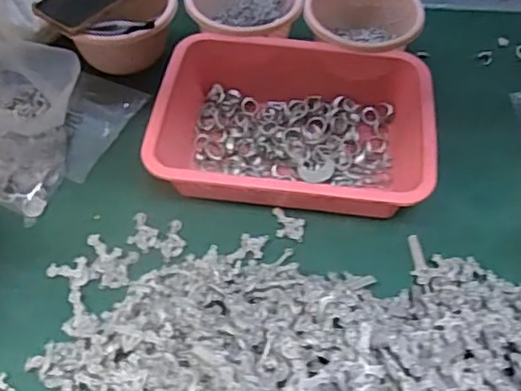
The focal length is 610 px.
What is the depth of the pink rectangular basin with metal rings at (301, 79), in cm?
70.8
